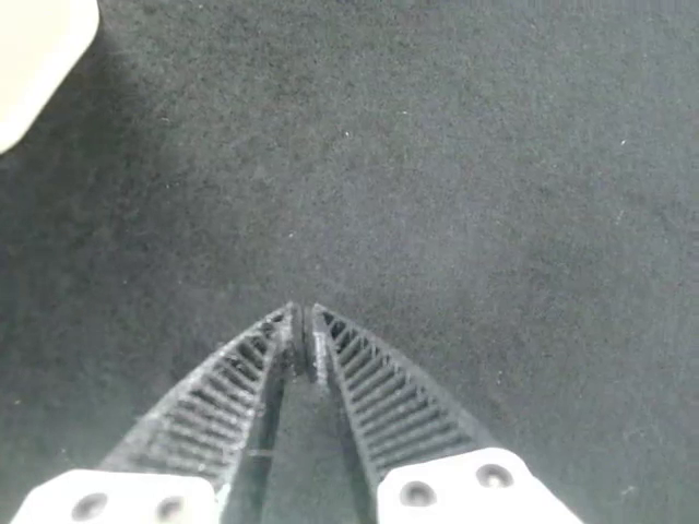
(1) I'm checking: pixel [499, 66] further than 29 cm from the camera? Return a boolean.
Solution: False
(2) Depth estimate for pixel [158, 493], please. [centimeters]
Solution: Maybe 7.4 cm.
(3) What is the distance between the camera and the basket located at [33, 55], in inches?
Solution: I'd say 5.7 in.
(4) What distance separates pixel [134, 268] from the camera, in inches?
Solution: 6.0 in or so.
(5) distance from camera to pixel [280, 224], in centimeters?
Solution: Somewhere near 16.6 cm.
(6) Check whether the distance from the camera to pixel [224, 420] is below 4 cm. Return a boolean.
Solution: False
